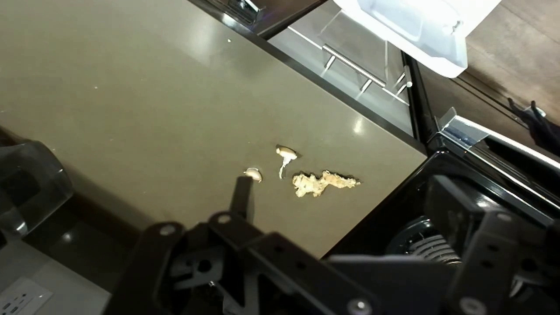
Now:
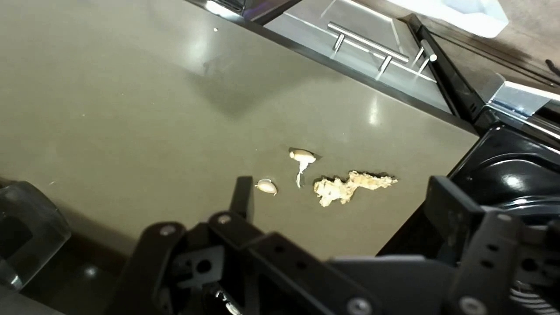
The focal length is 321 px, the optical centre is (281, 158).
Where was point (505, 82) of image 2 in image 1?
[455, 116]
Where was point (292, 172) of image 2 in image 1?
[276, 164]
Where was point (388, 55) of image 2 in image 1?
[369, 79]
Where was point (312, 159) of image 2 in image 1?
[294, 156]
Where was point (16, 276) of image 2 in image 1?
[23, 223]
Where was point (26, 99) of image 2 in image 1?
[54, 71]
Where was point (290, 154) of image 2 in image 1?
[277, 150]
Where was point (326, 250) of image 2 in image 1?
[298, 237]
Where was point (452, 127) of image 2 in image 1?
[408, 146]
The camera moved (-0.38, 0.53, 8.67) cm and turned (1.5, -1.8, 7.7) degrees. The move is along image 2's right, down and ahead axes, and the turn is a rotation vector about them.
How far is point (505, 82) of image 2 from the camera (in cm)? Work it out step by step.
Match in image 1: (455, 116)
Lens distortion: small
Corrected for the turn = (455, 116) rotated by (-1.5, 1.8, -7.7) degrees = (461, 100)
Disparity in x = 461 - 505 = -44 px
Pixels from centre = 461 - 281 = 180 px
Depth = (focal length · move right - pixels from centre · move ahead) / disparity = (321 · (-0.38) - 180 · 8.67) / (-44) = (-121.98 - 1560.6) / (-44) = -1682.58 / (-44) = 38.2 cm
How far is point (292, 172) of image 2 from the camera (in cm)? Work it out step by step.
Match in image 1: (276, 164)
Lens distortion: small
Corrected for the turn = (276, 164) rotated by (-1.5, 1.8, -7.7) degrees = (287, 172)
Disparity in x = 287 - 292 = -5 px, too small to triangulate
Depth by eye ≈ 46.0 cm
